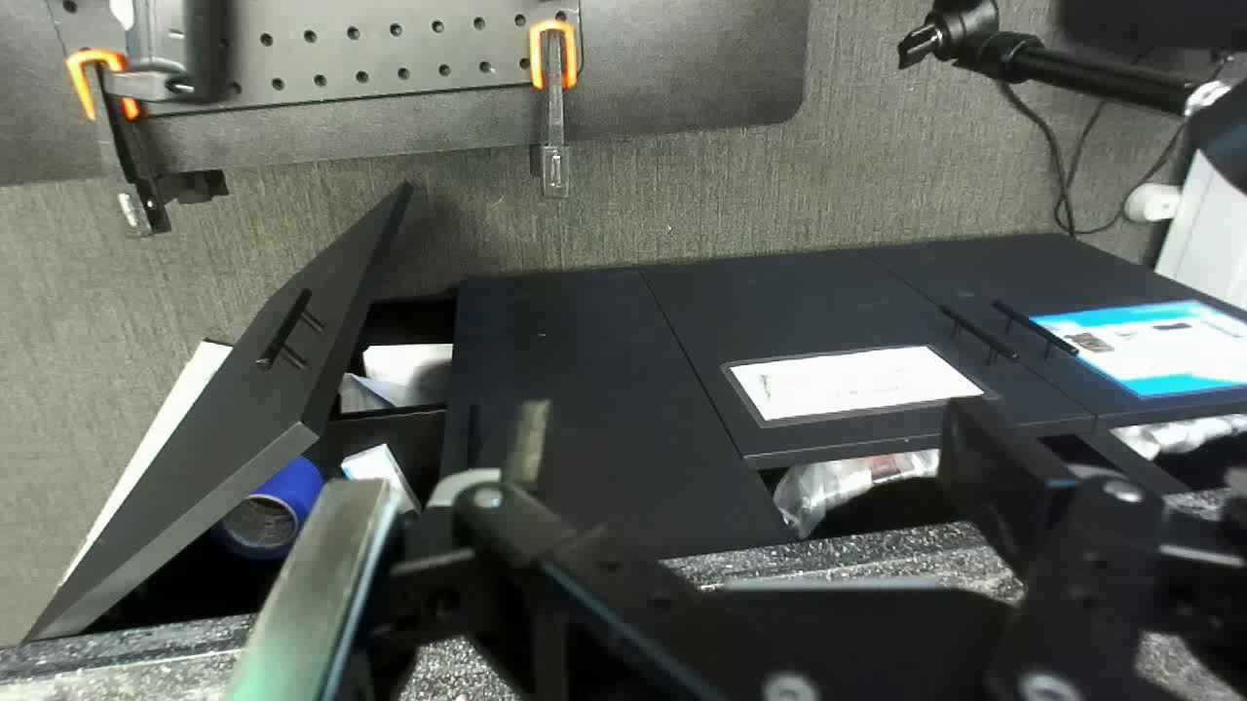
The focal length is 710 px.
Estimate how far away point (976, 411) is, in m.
0.15
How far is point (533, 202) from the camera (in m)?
1.25
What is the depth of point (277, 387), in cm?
60.7
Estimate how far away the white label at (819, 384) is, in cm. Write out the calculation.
Actual size ≈ 27.2 cm
Endpoints: (746, 393), (954, 369)
Apparent size = √((954 − 746)² + (393 − 369)²) = 209 px
Depth = focal length × actual size ÷ apparent size = 710 × 27.2 ÷ 209 = 92.4 cm
